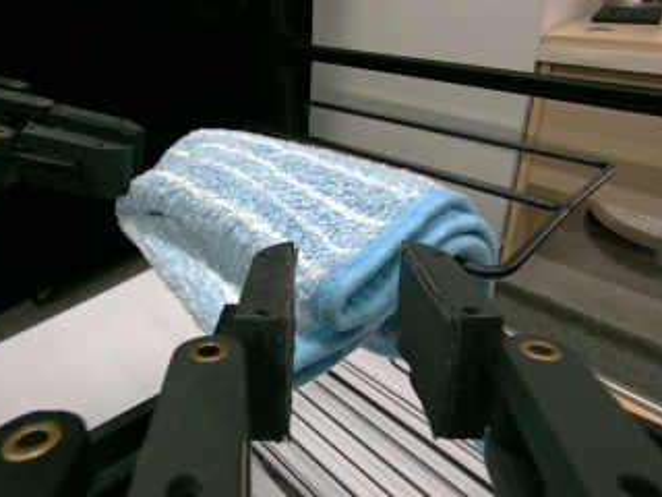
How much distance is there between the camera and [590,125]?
1.234 meters

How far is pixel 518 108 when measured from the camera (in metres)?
1.300

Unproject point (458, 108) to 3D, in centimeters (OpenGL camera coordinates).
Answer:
(39.4, 43.6, -142.2)

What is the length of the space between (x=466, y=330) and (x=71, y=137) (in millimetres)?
176

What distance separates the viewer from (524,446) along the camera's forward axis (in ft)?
0.206

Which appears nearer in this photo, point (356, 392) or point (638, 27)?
point (356, 392)

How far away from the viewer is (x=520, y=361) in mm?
64

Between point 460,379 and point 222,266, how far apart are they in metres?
0.111

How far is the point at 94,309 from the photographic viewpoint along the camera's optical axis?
52.7 cm

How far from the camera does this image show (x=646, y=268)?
5.100 ft

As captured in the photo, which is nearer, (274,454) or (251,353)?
(251,353)

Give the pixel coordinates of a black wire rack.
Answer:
[543, 195]

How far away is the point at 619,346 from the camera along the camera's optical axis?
1275 millimetres

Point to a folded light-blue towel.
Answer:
(307, 218)

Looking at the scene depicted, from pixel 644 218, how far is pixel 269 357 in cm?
187.7

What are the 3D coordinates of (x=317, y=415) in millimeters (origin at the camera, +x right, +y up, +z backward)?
(-13, -150, -403)

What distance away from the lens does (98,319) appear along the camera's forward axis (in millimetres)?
514

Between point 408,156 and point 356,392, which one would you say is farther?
point 408,156

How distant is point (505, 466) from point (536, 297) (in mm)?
1529
